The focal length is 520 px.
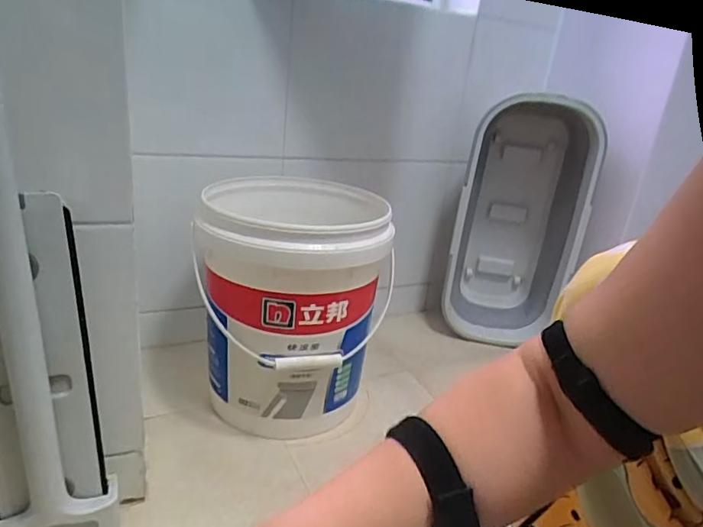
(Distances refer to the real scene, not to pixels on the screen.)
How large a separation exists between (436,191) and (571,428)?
0.94 m

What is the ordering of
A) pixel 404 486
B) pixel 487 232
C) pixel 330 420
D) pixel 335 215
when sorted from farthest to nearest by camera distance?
pixel 487 232, pixel 335 215, pixel 330 420, pixel 404 486

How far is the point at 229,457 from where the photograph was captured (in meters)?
0.76

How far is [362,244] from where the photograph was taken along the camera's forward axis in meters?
0.72

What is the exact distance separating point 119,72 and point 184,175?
247mm

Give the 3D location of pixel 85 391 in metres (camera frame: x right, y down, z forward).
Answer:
(-0.288, 0.139, 0.559)

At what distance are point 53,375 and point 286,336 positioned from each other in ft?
0.97

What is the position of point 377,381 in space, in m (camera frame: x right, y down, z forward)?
(0.050, 0.224, 0.977)

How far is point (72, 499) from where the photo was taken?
590mm

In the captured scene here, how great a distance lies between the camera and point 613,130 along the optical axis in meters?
0.98

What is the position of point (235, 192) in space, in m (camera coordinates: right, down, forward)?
(-0.198, -0.121, 0.881)

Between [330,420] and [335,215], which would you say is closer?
[330,420]

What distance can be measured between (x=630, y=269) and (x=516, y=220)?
100.9 cm

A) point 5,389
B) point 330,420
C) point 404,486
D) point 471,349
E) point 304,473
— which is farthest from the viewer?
point 471,349

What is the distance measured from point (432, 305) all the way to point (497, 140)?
1.418 ft

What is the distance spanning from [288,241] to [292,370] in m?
0.20

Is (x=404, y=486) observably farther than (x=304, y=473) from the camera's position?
No

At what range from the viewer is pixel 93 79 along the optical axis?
0.72m

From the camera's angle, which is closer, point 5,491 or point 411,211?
point 5,491

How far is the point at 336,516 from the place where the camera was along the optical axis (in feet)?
0.94

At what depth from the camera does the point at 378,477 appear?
0.993 feet

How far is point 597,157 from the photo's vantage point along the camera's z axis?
1.03m

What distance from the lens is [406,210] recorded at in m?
1.17
